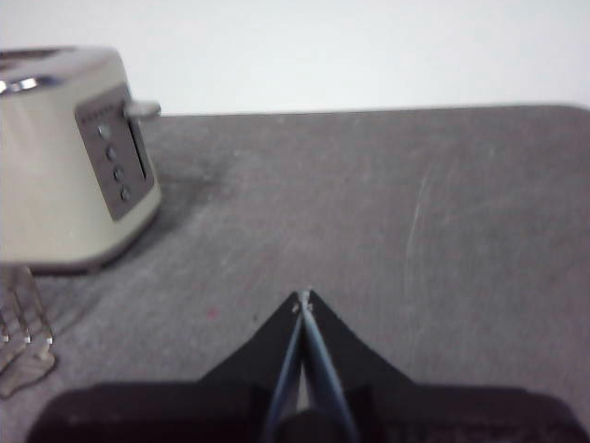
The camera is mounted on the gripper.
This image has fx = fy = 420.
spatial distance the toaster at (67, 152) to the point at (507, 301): 0.361 m
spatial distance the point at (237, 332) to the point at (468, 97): 0.597 m
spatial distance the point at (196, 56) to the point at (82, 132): 0.466 m
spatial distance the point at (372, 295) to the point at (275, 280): 0.084 m
